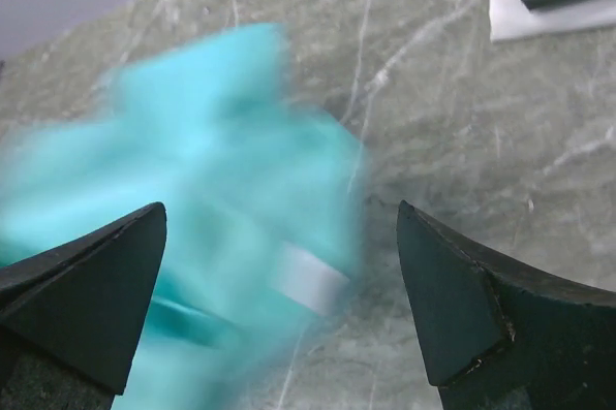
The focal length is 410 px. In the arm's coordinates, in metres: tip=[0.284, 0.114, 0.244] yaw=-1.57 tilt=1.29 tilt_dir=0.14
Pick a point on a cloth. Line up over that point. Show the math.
Cloth: at (514, 22)
Going straight down, the gripper lands at: (413, 280)
Offset right in the image ≈ 0.117 m
Offset up in the image ≈ 0.216 m
Image right, in the arm's axes = (cos(yaw), sin(yaw)) = (cos(-1.57), sin(-1.57)) = (0.001, -1.000)
Image up, in the arm's axes = (-sin(yaw), cos(yaw)) = (1.000, 0.001)
Move = offset right × image right + offset up × image up = 0.117 × (0.001, -1.000) + 0.216 × (1.000, 0.001) = (0.216, -0.117) m
New position = tip + move = (0.284, 0.114) + (0.216, -0.117) = (0.500, -0.003) m
Length of the move = √(0.216² + (-0.117)²) = 0.246 m
Lined up to begin with (within 0.02 m)? 0.246 ≥ 0.02, so no
